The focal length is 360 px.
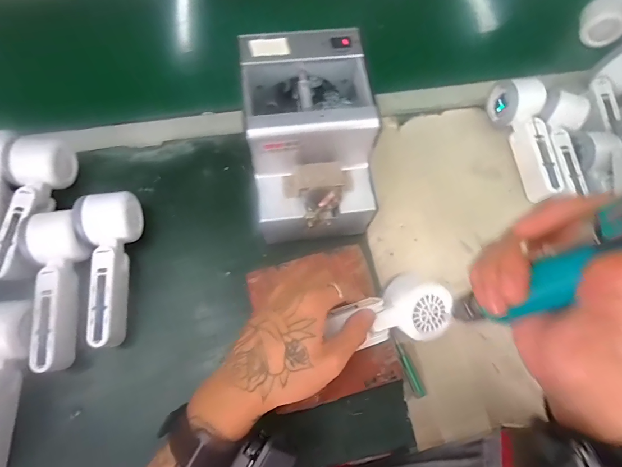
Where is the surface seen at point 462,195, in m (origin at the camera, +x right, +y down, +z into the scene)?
(0.200, -0.050, 0.473)

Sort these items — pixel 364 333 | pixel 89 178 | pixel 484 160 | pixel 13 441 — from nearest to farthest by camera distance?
pixel 364 333 → pixel 13 441 → pixel 89 178 → pixel 484 160

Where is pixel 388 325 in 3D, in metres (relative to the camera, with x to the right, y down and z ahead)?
(0.074, 0.089, 0.345)

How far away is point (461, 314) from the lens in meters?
0.264

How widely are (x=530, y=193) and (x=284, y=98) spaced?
33.3 cm

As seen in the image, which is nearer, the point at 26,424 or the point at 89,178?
the point at 26,424

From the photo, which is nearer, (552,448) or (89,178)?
(552,448)

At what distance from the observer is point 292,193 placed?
366mm

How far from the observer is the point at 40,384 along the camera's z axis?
36.6 centimetres

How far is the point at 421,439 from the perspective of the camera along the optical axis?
365 millimetres

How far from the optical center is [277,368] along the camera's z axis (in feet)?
0.889

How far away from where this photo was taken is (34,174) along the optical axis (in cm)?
40.2

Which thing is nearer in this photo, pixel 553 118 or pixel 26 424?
pixel 26 424

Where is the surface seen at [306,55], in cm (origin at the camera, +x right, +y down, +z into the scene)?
(-0.4, -17.4, 35.2)

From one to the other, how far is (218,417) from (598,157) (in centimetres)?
50.0

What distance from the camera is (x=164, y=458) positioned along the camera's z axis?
0.259 meters

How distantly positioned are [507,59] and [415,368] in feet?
3.542

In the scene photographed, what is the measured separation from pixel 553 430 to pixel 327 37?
37.8 centimetres

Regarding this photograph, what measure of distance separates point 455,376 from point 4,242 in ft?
1.640

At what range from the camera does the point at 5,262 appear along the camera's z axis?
1.221 feet

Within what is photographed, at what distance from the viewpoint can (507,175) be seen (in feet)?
1.572

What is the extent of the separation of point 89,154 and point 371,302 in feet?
1.280

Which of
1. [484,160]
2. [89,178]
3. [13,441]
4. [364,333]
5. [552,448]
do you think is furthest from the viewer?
[484,160]
